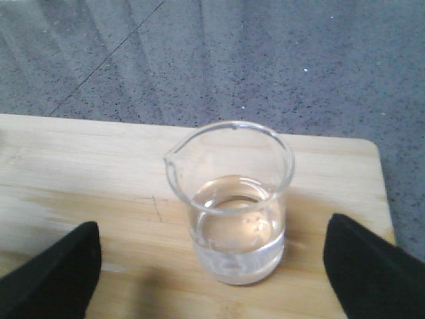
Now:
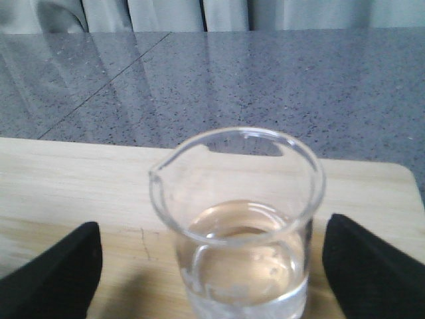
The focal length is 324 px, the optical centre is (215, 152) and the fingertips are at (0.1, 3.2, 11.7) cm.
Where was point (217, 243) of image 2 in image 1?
[217, 212]
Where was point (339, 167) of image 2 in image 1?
[317, 143]
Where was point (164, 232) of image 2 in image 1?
[172, 199]
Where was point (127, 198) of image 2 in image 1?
[139, 171]
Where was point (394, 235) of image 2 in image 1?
[356, 199]
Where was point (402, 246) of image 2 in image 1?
[361, 208]
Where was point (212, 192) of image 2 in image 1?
[210, 169]
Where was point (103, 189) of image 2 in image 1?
[117, 163]
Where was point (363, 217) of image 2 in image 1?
[333, 185]
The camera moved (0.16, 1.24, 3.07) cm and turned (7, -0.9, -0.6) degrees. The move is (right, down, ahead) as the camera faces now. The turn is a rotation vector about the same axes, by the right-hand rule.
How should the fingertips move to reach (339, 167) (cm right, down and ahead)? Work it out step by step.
Same point in image 1: (317, 143)
Lens distortion: small
With the camera's turn undone = (317, 143) rotated by (-7, 0.9, 0.6) degrees = (323, 184)
Parallax in y = 184 - 167 = 17 px
Pixels from centre = 184 - 152 = 32 px
Depth = (focal length × move down - pixels from centre × move ahead) / parallax = (324 × 1.24 - 32 × 3.07) / 17 = (401.76 - 98.24) / 17 = 303.52 / 17 = 17.9 cm
Right of the camera = (x - centre x) × depth / focal length = (339 - 215) × 17.9 / 324 = 6.9 cm
Down from the camera = (y - centre y) × depth / focal length = (167 - 152) × 17.9 / 324 = 0.8 cm
From the fingertips = (right, down, depth) - fingertips = (6.9, 0.8, 17.9) - (0.1, 3.2, 11.7) = (6.8, -2.4, 6.2) cm
Between the fingers? no
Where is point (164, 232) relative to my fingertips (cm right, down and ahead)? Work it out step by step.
Same point in image 1: (172, 199)
Lens distortion: small
With the camera's turn undone = (172, 199) rotated by (-7, 0.9, 0.6) degrees = (175, 240)
Parallax in x = 175 - 164 = 11 px
Pixels from centre = 175 - 215 = -40 px
Depth = (focal length × move right - pixels from centre × move ahead) / parallax = (324 × 0.16 - (-40) × 3.07) / 11 = (51.84 - (-122.8)) / 11 = 174.64 / 11 = 15.9 cm
Right of the camera = (x - centre x) × depth / focal length = (164 - 215) × 15.9 / 324 = -2.5 cm
Down from the camera = (y - centre y) × depth / focal length = (232 - 152) × 15.9 / 324 = 3.9 cm
From the fingertips = (right, down, depth) - fingertips = (-2.5, 3.9, 15.9) - (0.1, 3.2, 11.7) = (-2.6, 0.7, 4.2) cm
Between the fingers? no
